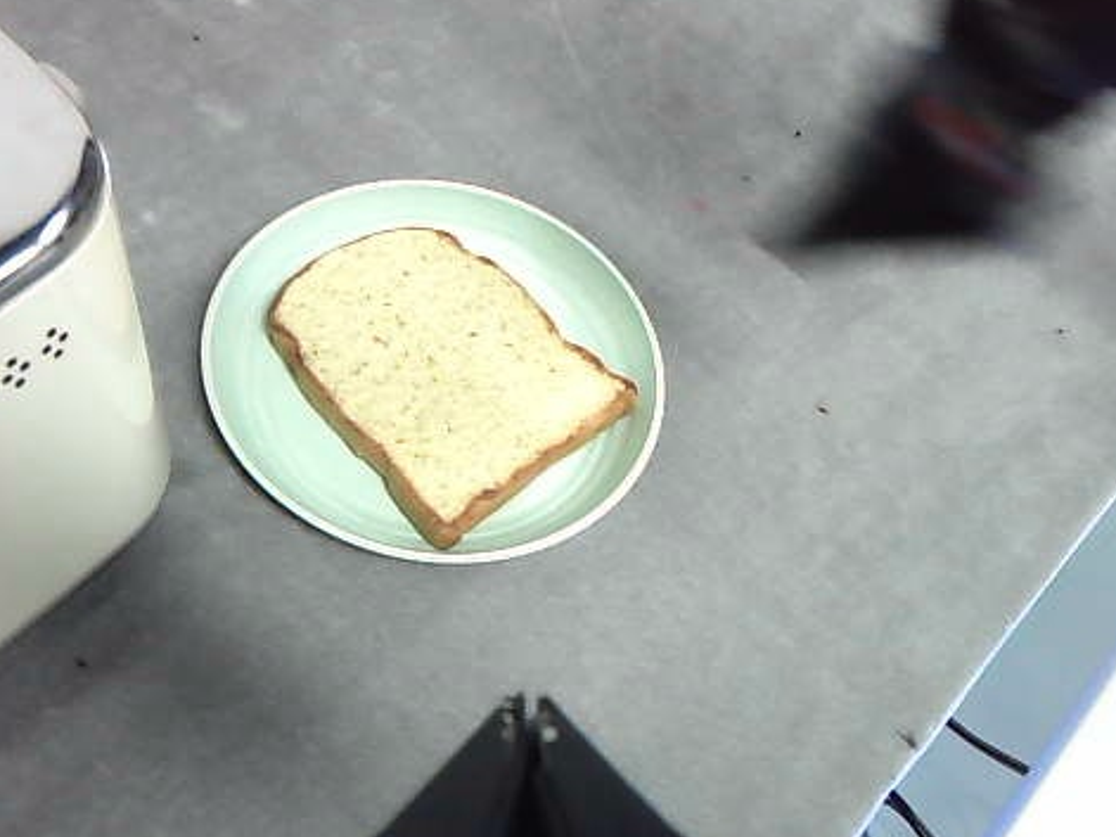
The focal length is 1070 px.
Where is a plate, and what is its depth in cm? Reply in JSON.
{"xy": [268, 425], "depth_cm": 46.1}
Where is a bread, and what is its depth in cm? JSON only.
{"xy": [418, 347], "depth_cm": 48.0}
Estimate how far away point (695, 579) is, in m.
0.46
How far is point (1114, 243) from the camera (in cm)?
60.2
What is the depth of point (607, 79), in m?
0.60
